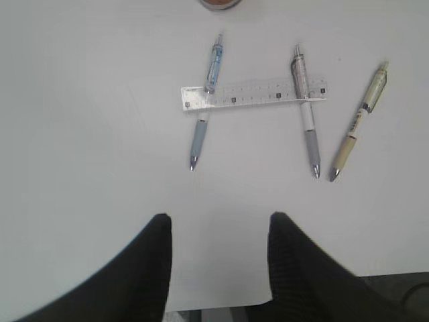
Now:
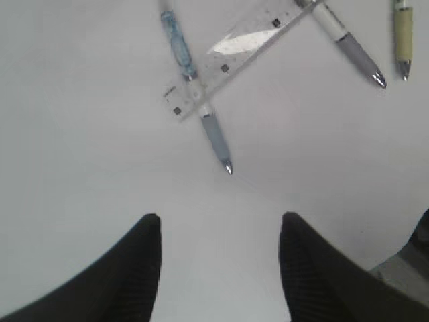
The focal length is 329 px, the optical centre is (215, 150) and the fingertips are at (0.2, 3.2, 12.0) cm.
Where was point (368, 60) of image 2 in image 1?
[316, 154]
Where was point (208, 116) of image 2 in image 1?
[203, 121]
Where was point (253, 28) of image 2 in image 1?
[264, 89]
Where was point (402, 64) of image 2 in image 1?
[333, 171]
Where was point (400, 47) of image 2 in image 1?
[338, 159]
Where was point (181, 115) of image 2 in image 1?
[188, 109]
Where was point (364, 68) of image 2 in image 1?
[312, 157]
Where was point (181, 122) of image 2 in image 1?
[185, 113]
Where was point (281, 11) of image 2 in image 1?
[285, 90]
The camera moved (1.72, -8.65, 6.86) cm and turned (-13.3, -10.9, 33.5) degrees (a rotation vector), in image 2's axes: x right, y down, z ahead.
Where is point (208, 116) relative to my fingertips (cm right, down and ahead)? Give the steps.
In image 1: (203, 121)
Lens distortion: small
With the camera's turn undone = (203, 121) rotated by (13.3, 10.9, -33.5) degrees = (226, 39)
Parallax in y = 39 - 116 = -77 px
Pixels from centre = 39 - 150 = -111 px
Depth = (focal length × move down - pixels from centre × move ahead) / parallax = (329 × (-8.65) - (-111) × 6.86) / (-77) = (-2845.85 - (-761.46)) / (-77) = -2084.39 / (-77) = 27.1 cm
Right of the camera = (x - centre x) × depth / focal length = (208 - 215) × 27.1 / 329 = -0.6 cm
Down from the camera = (y - centre y) × depth / focal length = (116 - 150) × 27.1 / 329 = -2.8 cm
Offset = (right, down, depth) - fingertips = (-0.6, -2.8, 27.1) - (0.2, 3.2, 12.0) = (-0.8, -6.0, 15.1) cm
Would closing now pinch that exact spot? no
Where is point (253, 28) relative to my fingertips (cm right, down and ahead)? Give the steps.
In image 1: (264, 89)
Lens distortion: small
With the camera's turn undone = (264, 89) rotated by (13.3, 10.9, -33.5) degrees = (262, -34)
Parallax in y = -34 - 28 = -62 px
Pixels from centre = -34 - 150 = -184 px
Depth = (focal length × move down - pixels from centre × move ahead) / parallax = (329 × (-8.65) - (-184) × 6.86) / (-62) = (-2845.85 - (-1262.24)) / (-62) = -1583.61 / (-62) = 25.5 cm
Right of the camera = (x - centre x) × depth / focal length = (253 - 215) × 25.5 / 329 = 2.9 cm
Down from the camera = (y - centre y) × depth / focal length = (28 - 150) × 25.5 / 329 = -9.5 cm
Offset = (right, down, depth) - fingertips = (2.9, -9.5, 25.5) - (0.2, 3.2, 12.0) = (2.7, -12.7, 13.5) cm
Would closing now pinch that exact spot? no
